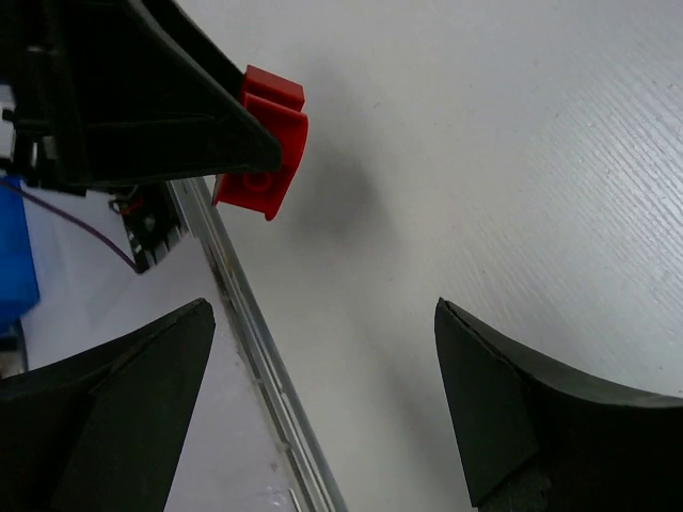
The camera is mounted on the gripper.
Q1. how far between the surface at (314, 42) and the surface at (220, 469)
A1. Approx. 426 millimeters.

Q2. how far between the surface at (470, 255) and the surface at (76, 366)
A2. Approx. 254 millimeters.

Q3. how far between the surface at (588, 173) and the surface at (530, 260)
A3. Approx. 63 millimeters.

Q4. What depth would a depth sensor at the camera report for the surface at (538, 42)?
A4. Approx. 275 millimeters.

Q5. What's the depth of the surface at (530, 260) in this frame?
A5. Approx. 269 millimeters.

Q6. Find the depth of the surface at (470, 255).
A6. Approx. 292 millimeters.

